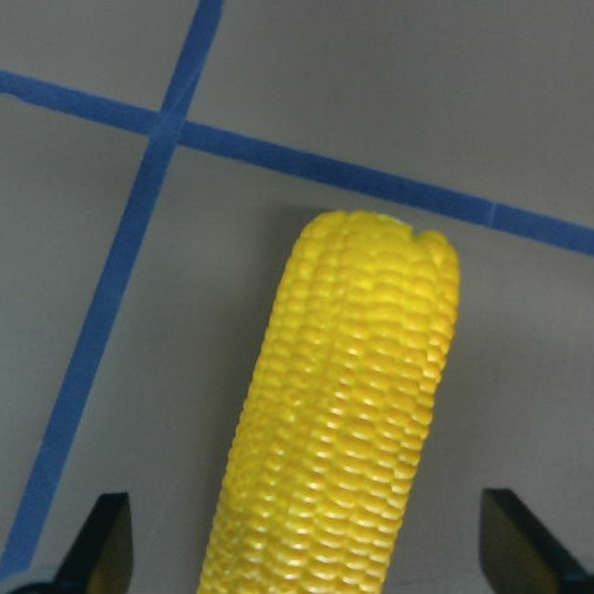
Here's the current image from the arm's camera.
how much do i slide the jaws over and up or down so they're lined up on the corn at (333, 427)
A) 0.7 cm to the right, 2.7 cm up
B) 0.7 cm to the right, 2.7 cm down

A

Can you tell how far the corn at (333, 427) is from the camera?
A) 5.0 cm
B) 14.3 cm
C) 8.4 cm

B

